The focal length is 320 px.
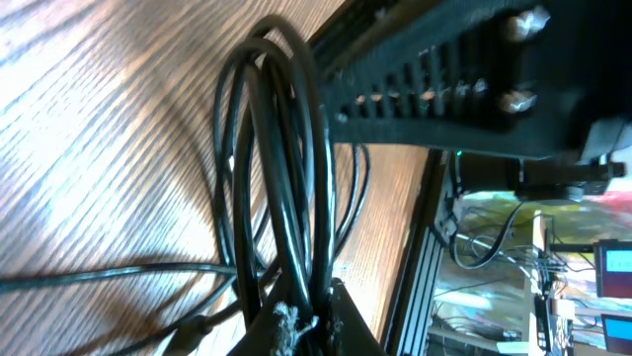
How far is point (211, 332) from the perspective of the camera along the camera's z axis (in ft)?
0.570

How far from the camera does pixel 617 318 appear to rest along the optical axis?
146.6 centimetres

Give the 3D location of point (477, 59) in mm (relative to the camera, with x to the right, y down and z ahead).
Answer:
(42, -31, 83)

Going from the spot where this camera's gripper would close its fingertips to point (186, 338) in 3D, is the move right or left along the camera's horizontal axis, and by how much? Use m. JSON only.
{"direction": "left", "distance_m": 0.062}

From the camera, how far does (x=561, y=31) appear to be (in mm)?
71

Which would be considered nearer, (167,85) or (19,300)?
(19,300)

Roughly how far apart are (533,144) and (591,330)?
2.157 metres

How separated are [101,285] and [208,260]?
51 mm

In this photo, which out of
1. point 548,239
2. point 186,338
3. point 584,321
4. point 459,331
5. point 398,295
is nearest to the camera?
point 186,338

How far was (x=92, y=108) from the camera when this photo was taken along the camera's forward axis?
5.27 inches

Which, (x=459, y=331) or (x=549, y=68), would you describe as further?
(x=459, y=331)

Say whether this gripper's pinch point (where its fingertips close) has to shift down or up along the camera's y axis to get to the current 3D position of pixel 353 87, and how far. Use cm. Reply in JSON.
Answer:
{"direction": "up", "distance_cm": 5.9}

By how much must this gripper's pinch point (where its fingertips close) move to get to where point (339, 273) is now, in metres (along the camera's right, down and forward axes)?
(0.019, 0.043, 0.166)

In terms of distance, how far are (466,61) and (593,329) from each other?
2.165 meters

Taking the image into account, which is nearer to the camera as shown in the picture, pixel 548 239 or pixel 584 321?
pixel 548 239

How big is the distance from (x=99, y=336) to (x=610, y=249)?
1572mm

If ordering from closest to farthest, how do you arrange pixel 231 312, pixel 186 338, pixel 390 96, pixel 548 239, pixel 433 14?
pixel 433 14
pixel 390 96
pixel 186 338
pixel 231 312
pixel 548 239

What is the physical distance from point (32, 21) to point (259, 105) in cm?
10.7

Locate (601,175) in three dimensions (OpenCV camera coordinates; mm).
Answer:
(247, -3, 275)

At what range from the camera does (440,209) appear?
0.354m

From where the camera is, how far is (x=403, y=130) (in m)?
0.097

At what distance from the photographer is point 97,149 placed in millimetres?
135

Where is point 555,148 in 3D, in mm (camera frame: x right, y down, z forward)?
(67, -8, 90)

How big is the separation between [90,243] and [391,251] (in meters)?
0.264

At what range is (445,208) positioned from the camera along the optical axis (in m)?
0.363

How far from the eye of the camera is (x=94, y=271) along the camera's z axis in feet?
0.435

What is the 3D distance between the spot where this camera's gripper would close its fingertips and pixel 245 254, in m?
0.027
